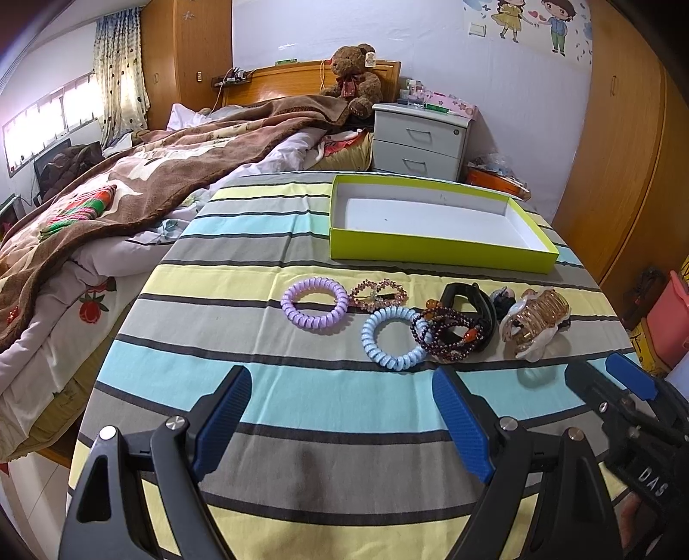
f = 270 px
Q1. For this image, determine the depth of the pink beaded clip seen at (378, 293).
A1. 22.3 cm

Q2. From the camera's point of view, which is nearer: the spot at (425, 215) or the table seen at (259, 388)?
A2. the table seen at (259, 388)

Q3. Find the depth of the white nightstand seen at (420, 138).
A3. 90.4 cm

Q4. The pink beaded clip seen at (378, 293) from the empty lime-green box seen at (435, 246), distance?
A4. 7.5 cm

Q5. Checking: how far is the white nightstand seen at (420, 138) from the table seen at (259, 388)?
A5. 108.9 cm

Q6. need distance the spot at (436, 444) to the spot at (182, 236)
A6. 34.6 cm

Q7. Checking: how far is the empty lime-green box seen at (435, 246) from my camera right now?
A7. 23.8 cm

